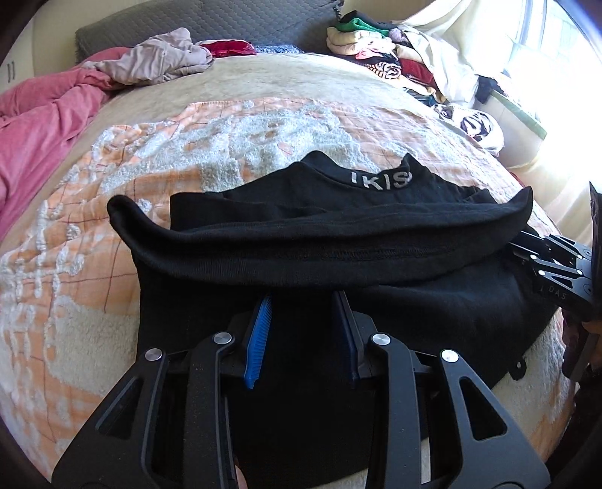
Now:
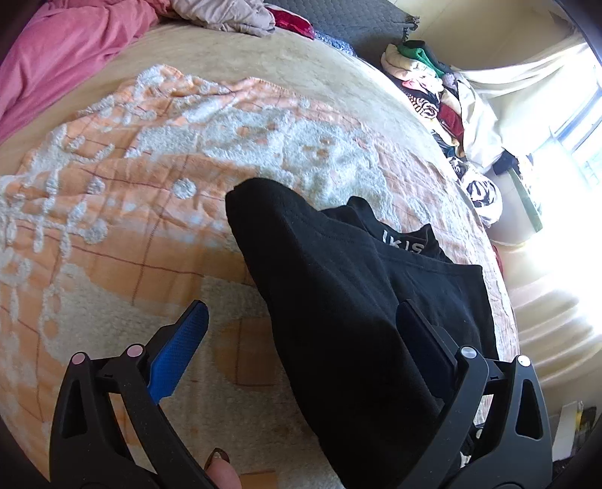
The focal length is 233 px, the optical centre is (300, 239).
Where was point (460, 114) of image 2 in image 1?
[421, 61]
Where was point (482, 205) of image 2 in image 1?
[482, 137]
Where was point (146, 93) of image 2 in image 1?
[104, 152]
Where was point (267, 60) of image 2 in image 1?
[210, 87]
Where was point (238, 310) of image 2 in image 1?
hidden
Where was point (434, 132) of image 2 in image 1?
[406, 89]
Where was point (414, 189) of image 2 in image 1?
[388, 134]
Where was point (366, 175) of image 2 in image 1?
[325, 137]
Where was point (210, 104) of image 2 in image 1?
[156, 137]
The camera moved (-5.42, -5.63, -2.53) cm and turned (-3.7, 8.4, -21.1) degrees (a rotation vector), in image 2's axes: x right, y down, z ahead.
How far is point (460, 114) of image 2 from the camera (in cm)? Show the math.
Same point in image 1: (421, 61)
Lens distortion: too large to triangulate
Depth by eye ≈ 117.7 cm
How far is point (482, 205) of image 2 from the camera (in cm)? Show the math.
Same point in image 1: (482, 137)
Lens distortion: too large to triangulate
Depth by eye ≈ 116.9 cm
